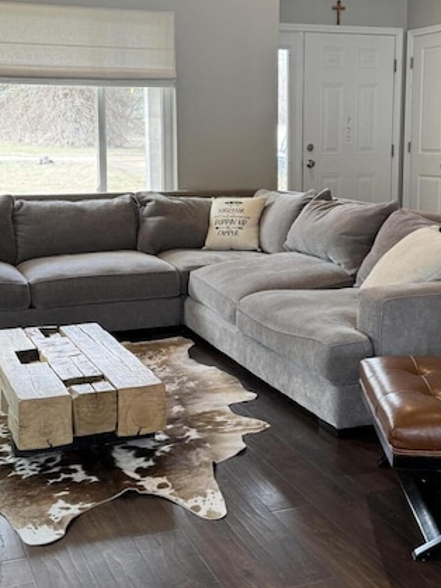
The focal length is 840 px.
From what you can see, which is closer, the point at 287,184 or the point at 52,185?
the point at 52,185

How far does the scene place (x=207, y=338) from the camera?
465cm

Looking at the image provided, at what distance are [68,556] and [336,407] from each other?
4.21 ft

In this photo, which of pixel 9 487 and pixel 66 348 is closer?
pixel 9 487

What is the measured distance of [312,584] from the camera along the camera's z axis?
2.33 meters

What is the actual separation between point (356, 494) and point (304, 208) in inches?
99.2

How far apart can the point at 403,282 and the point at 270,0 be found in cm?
329

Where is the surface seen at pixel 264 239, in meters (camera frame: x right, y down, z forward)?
(0.28, -0.35, 5.33)

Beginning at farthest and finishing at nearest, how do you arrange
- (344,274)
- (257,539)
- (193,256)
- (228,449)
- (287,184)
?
1. (287,184)
2. (193,256)
3. (344,274)
4. (228,449)
5. (257,539)

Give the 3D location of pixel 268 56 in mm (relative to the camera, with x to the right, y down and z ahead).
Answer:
(361, -1766, 6124)

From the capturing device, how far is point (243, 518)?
2707 millimetres

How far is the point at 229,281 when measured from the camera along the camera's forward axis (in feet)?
14.4

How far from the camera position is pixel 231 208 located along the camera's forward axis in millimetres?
5497

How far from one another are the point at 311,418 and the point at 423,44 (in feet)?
15.9

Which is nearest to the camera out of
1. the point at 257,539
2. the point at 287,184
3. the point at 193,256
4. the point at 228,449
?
the point at 257,539

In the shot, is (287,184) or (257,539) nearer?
(257,539)

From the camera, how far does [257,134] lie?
6253mm

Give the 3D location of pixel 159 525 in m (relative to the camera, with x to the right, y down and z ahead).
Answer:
(-0.19, 0.72, 2.67)

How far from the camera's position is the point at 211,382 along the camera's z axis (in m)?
4.05

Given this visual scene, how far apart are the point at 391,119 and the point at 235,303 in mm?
4063

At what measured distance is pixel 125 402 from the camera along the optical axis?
10.0 feet

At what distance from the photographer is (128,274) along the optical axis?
4.82m

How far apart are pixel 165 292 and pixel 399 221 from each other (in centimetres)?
150
